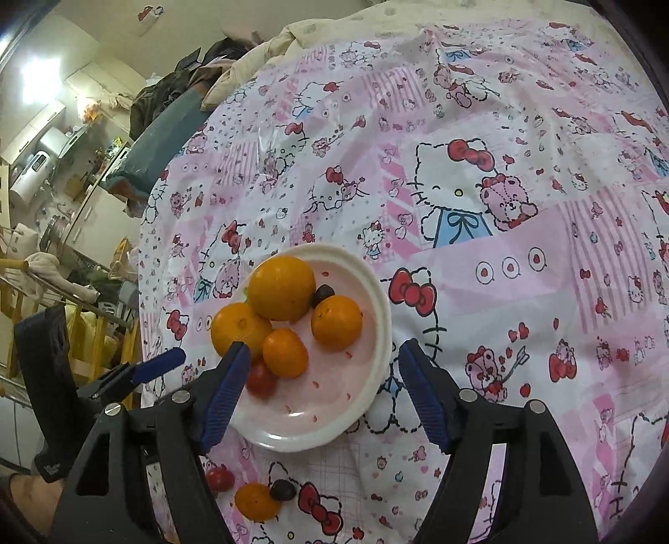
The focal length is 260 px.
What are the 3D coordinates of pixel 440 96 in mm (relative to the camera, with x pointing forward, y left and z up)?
(242, -147, 231)

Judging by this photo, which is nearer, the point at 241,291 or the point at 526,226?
the point at 526,226

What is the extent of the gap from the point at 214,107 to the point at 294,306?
0.73 metres

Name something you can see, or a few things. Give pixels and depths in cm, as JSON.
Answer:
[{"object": "plate", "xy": [335, 431], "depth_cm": 16.3}]

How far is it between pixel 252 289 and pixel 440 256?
167 millimetres

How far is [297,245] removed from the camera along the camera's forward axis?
281 millimetres

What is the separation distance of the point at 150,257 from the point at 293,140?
355 mm

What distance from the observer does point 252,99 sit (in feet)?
1.63

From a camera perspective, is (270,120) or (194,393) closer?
(194,393)

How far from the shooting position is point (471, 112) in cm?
21.9

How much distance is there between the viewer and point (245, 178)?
41.7 centimetres

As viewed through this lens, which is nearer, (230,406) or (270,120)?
(230,406)

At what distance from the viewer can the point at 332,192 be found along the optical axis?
0.28m

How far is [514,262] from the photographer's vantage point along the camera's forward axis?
153 mm

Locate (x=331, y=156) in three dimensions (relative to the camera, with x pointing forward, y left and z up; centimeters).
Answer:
(30.2, -0.9, 15.5)

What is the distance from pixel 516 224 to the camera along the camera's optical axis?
0.16 meters

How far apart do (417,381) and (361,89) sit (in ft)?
1.29

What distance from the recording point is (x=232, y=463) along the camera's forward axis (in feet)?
0.71
